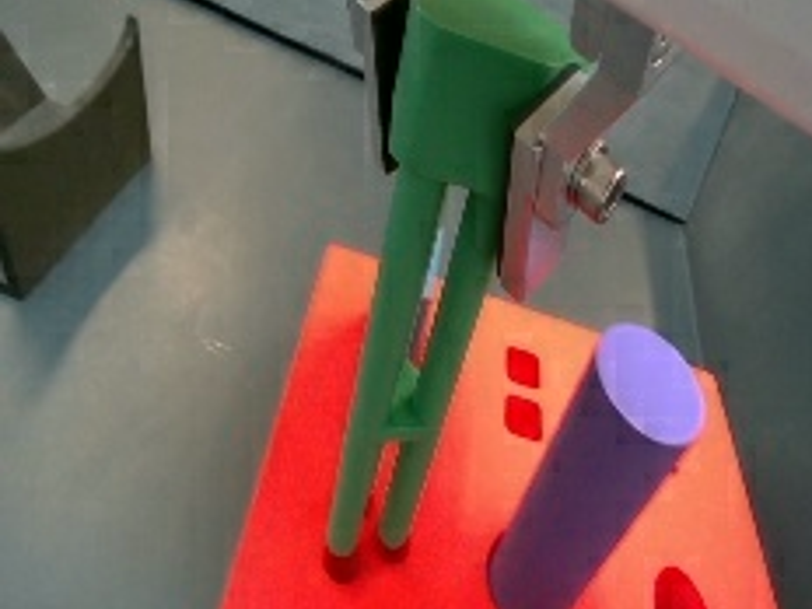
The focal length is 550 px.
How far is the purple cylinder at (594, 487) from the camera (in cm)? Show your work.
Physical size ≈ 3.1 cm
Opposite edges: (543, 461), (639, 510)
Size in pixels = √((639 - 543)² + (510 - 461)²) = 108 px
Distance from the camera = focal length × physical size / size in pixels = 550 × 3.1 / 108 = 15.8 cm
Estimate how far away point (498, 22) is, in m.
0.122
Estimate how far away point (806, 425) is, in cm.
30.5
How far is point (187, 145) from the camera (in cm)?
39.3
